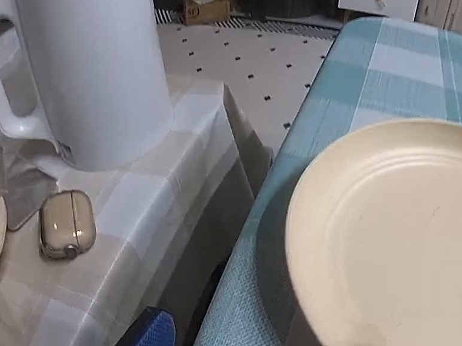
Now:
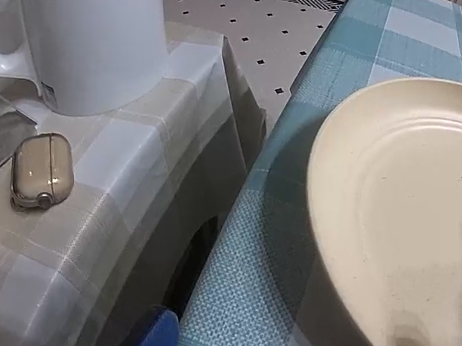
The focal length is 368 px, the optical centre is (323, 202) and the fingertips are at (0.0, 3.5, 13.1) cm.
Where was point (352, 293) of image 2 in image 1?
[326, 322]
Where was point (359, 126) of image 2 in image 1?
[336, 174]
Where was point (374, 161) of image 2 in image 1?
[351, 204]
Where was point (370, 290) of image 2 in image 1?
[345, 323]
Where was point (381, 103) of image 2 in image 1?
[357, 149]
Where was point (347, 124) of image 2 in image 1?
[324, 174]
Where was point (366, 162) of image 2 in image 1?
[343, 206]
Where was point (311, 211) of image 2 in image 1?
[290, 258]
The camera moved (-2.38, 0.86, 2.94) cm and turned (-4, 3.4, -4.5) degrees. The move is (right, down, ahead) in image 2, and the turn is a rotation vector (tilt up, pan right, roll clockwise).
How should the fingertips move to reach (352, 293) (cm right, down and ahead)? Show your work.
Same point in image 1: (326, 322)
Lens distortion: small
With the camera's turn undone = (326, 322) rotated by (4, -3.4, 4.5) degrees = (296, 293)
Shift in x = 296 - 352 = -56 px
Pixels from centre = 296 - 323 = -27 px
Depth = (focal length * move right - pixels from centre * move ahead) / shift = (368 * (-2.38) - (-27) * 2.94) / (-56) = (-875.84 - (-79.38)) / (-56) = -796.46 / (-56) = 14.2 cm
Right of the camera = (x - centre x) * depth / focal length = (352 - 323) * 14.2 / 368 = 1.1 cm
Down from the camera = (y - centre y) * depth / focal length = (293 - 202) * 14.2 / 368 = 3.5 cm
From the fingertips = (right, down, depth) - fingertips = (1.1, 3.5, 14.2) - (0.0, 3.5, 13.1) = (1.1, 0.0, 1.1) cm
Between the fingers? maybe
